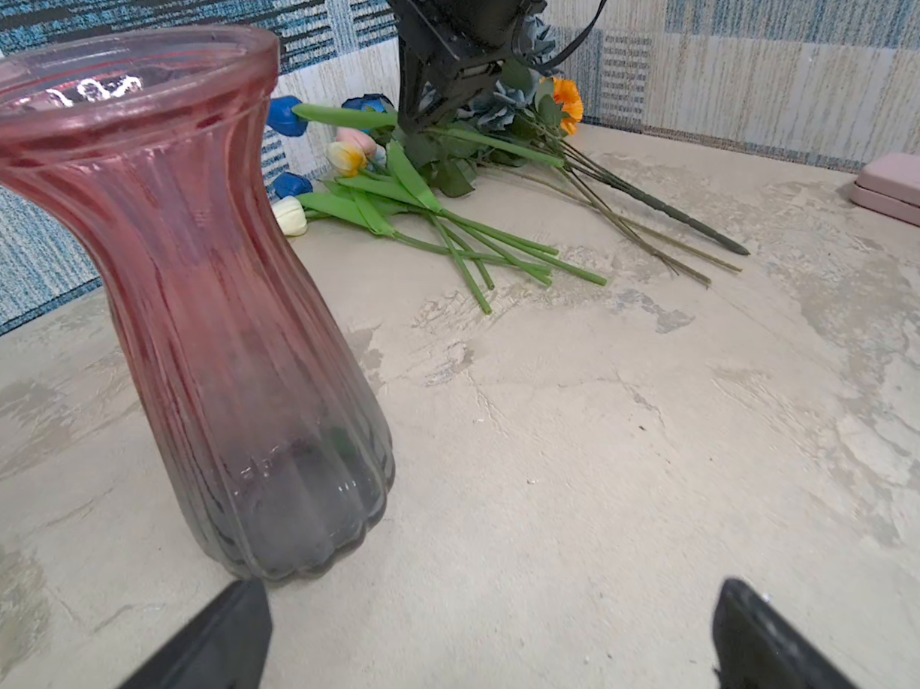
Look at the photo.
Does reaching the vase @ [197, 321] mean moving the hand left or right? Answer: left
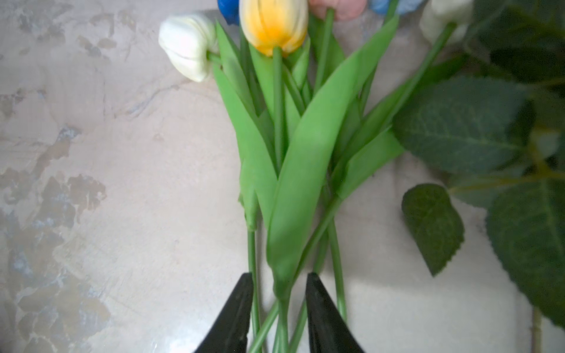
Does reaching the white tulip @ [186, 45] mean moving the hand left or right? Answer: left
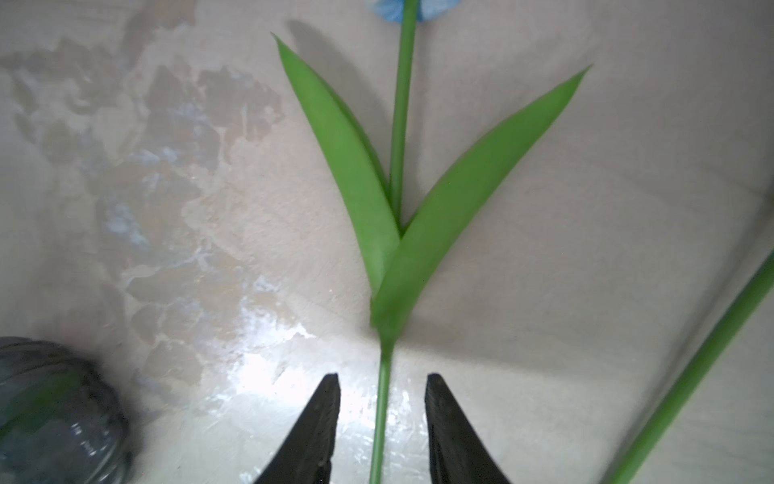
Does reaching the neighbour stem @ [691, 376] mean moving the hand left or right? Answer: right
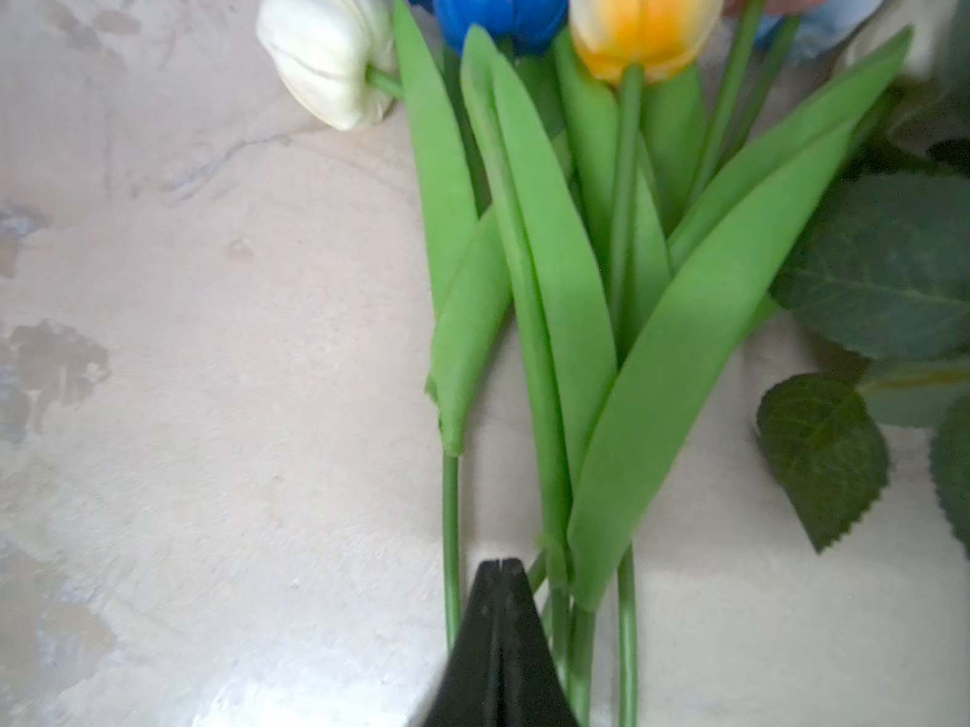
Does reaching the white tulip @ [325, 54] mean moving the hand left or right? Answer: left
